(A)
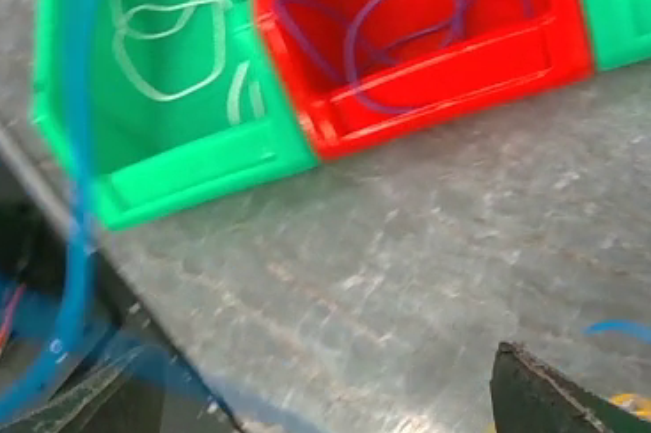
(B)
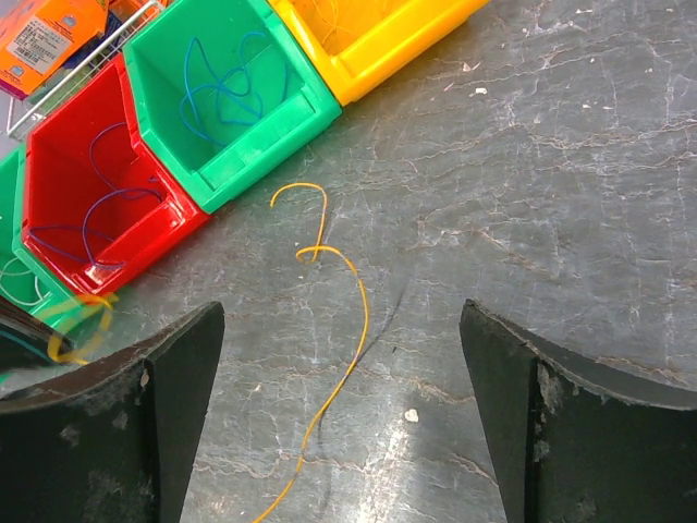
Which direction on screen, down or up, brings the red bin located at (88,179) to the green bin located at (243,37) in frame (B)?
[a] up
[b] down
[a]
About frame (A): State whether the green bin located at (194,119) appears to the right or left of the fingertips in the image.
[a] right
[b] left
[b]
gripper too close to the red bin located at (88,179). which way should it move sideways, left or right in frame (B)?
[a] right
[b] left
[a]
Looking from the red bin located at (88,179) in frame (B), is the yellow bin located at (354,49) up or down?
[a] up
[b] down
[a]
